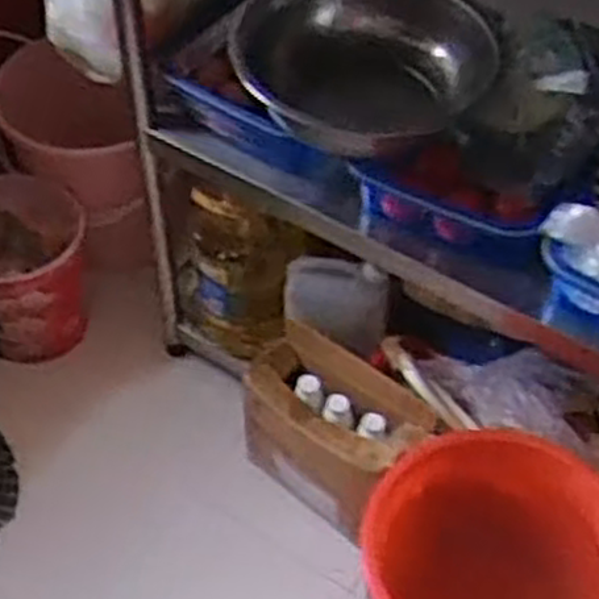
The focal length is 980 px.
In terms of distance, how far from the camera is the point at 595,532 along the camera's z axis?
1239mm

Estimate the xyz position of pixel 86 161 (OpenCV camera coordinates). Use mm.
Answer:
(-344, -222, 1605)

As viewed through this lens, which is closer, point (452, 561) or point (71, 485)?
point (452, 561)

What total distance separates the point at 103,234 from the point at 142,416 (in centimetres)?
36.9

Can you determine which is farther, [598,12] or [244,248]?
[244,248]

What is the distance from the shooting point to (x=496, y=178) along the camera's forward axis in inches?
48.25

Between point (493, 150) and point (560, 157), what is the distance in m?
0.082

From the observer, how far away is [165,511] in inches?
60.25

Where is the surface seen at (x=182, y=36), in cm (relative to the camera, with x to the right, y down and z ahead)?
(-16.1, -36.1, 137.7)

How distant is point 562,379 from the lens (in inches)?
56.39

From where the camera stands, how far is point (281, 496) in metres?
1.534

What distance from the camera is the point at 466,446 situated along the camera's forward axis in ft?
4.281

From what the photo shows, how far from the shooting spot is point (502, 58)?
1.177 m

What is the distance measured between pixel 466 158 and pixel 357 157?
0.145 meters

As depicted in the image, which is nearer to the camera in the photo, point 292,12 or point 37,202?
point 292,12

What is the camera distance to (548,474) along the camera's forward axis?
50.86 inches

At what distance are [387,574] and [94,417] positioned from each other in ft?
2.152

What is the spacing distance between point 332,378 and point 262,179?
1.020ft

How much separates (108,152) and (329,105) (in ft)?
1.480

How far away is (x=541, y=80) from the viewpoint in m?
1.150

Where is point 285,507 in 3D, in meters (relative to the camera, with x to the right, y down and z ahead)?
(-0.023, 0.328, 1.528)

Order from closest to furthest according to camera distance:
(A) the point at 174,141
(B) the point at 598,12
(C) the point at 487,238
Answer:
(B) the point at 598,12
(C) the point at 487,238
(A) the point at 174,141

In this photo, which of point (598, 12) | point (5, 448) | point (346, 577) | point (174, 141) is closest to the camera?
point (598, 12)
